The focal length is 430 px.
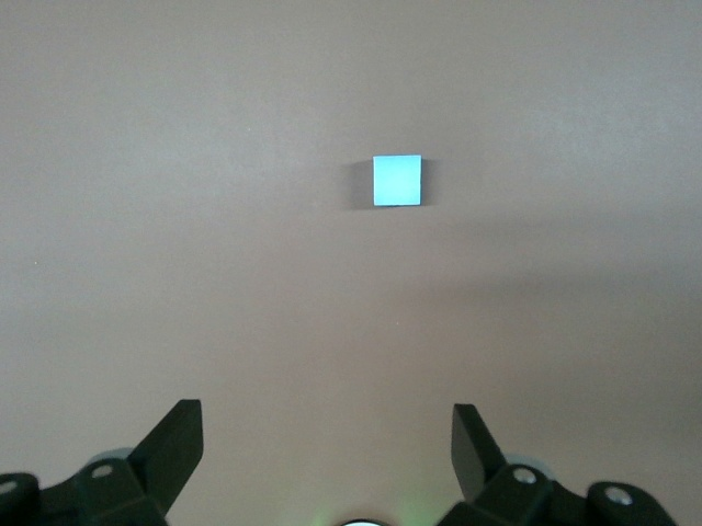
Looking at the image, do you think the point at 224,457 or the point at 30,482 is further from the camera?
the point at 224,457

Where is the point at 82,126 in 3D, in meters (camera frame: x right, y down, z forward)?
(-0.377, -0.196, 0.585)

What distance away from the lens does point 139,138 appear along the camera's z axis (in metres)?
0.585

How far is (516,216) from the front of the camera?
23.12 inches

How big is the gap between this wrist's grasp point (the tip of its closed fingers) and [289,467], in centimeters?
58.1

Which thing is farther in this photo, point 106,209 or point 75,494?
point 106,209

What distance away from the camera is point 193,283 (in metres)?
0.624

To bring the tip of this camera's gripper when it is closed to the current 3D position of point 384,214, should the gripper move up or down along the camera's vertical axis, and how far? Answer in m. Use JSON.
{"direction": "up", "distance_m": 0.137}

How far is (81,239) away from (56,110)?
0.180m

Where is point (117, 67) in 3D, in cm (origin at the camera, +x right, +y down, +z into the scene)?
(-31.9, -27.1, 56.8)

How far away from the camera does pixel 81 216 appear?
2.000 feet

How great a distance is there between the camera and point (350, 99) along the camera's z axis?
1.856 ft

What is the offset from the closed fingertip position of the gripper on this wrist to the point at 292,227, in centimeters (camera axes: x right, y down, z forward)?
(-7.8, -11.9, 43.8)

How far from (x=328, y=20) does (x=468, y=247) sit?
355 mm

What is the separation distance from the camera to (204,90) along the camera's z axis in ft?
1.870

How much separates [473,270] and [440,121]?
210 millimetres

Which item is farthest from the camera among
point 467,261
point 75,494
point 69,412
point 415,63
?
point 69,412

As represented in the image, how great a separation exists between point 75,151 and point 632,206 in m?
0.778

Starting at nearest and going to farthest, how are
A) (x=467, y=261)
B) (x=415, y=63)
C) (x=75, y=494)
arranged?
1. (x=75, y=494)
2. (x=415, y=63)
3. (x=467, y=261)

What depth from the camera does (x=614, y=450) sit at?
0.649m

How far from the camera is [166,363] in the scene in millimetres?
650

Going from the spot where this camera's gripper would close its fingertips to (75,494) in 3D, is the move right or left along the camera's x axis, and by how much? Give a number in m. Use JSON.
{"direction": "left", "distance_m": 0.057}

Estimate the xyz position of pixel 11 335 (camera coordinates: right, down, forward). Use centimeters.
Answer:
(-52.9, 10.5, 64.9)

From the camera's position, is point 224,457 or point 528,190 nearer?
point 528,190

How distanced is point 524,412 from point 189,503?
0.562 meters

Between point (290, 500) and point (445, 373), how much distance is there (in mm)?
332

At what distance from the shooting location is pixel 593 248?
23.28 inches
